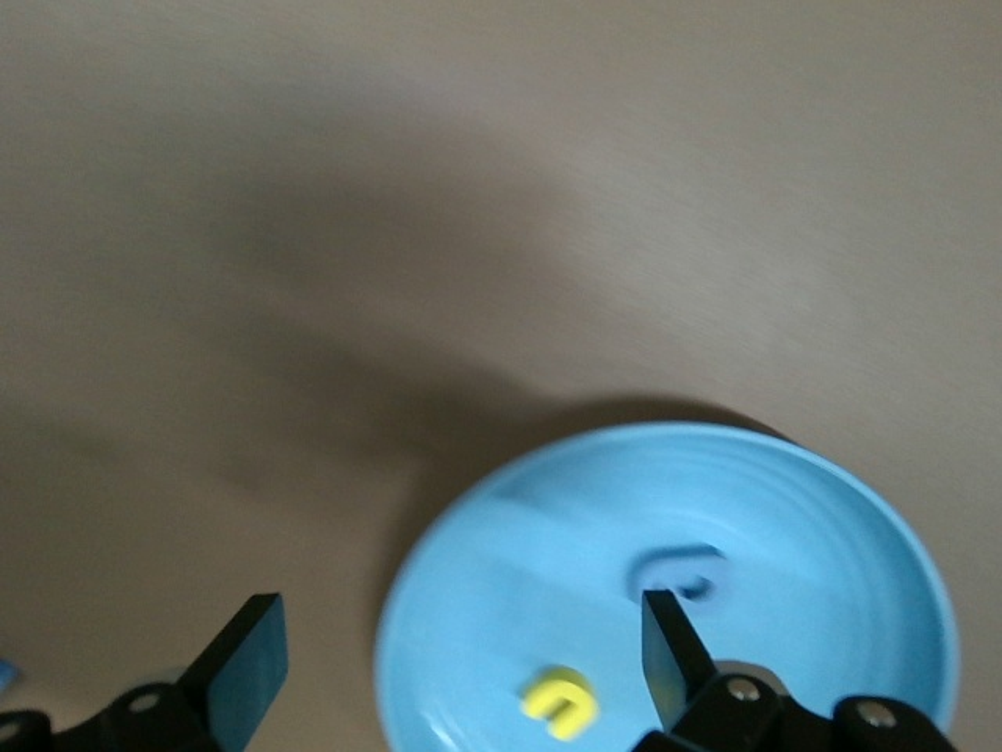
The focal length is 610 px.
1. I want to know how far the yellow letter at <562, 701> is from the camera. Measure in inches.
~9.1 in.
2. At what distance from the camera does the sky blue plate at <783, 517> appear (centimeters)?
~20.8 cm.
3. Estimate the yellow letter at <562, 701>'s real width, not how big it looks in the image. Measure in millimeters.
~26 mm.
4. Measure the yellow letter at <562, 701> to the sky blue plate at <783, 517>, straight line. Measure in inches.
~4.3 in.
